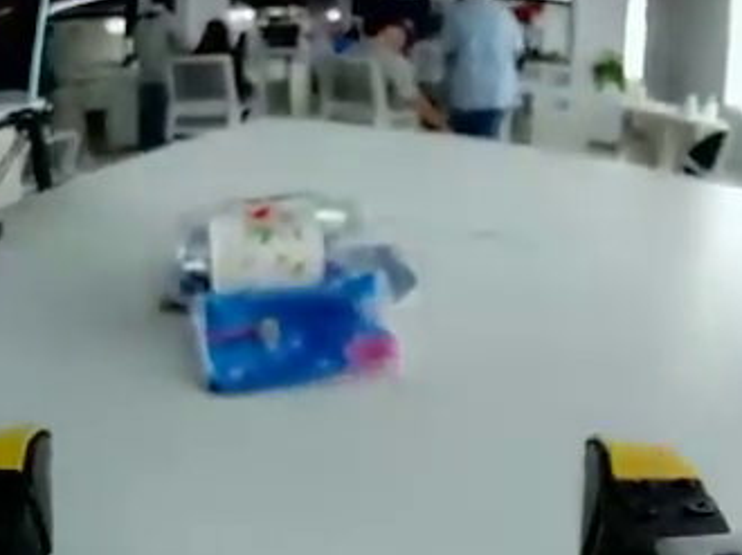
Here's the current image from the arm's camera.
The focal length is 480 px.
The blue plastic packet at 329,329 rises 1.6in from the table.
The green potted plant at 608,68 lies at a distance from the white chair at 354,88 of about 81.2in.
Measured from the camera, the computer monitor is 140.6in away.
